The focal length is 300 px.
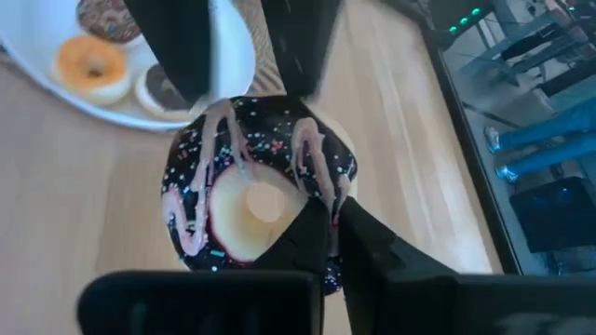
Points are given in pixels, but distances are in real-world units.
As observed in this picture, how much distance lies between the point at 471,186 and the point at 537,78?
4.65 metres

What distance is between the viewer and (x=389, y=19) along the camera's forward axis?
592mm

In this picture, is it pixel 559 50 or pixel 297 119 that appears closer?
pixel 297 119

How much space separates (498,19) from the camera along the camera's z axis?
3084 millimetres

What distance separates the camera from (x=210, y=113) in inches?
4.42

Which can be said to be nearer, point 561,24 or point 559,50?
point 561,24

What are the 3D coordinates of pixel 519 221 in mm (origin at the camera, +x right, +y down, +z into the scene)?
(1963, 481, 2645)

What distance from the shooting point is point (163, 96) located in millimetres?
237

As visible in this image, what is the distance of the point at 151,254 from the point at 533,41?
161.63 inches

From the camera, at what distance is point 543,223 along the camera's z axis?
2.49 m

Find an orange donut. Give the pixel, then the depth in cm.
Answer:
(93, 64), 21.5 cm

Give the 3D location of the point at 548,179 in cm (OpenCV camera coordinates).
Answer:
(233.5, 11.5, 277.1)

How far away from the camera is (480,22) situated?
11.171ft

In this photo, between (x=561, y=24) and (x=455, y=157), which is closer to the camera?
(x=455, y=157)

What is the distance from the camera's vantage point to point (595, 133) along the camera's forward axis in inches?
89.96

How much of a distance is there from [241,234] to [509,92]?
4.73 meters

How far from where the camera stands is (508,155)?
300.3 cm

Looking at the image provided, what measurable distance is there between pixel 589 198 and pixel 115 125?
3.17 m
